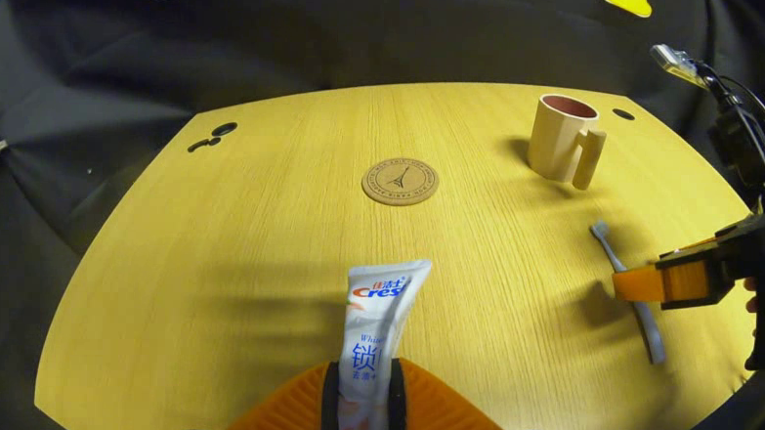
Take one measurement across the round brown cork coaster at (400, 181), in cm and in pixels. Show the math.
True size: about 9.2 cm
Edges: (361, 181), (439, 181)
Size in pixels = 439 - 361 = 78 px
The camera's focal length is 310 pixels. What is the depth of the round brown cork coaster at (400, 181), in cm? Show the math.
Depth = focal length * true size / size in pixels = 310 * 9.2 / 78 = 36.6 cm
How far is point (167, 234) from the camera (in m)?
0.334
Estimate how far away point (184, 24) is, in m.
0.386
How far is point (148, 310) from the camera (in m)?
0.254
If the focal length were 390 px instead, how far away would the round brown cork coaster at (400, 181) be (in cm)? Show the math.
Depth = focal length * true size / size in pixels = 390 * 9.2 / 78 = 46.0 cm
